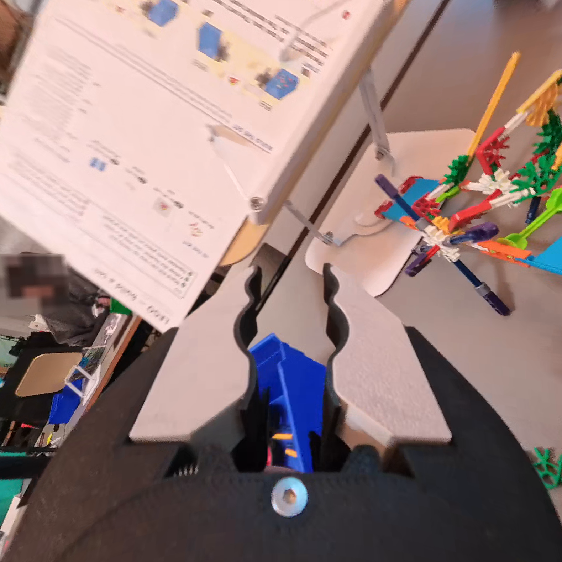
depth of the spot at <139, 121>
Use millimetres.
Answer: It's roughly 293 millimetres from the lens.
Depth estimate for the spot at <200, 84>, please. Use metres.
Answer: Its depth is about 0.282 metres.
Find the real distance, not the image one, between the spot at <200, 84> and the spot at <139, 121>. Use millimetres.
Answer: Looks like 69 millimetres.
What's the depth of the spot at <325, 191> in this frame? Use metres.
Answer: I'd say 0.496 metres.
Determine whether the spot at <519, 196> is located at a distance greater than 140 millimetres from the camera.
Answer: Yep.
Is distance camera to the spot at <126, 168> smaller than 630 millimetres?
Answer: Yep.
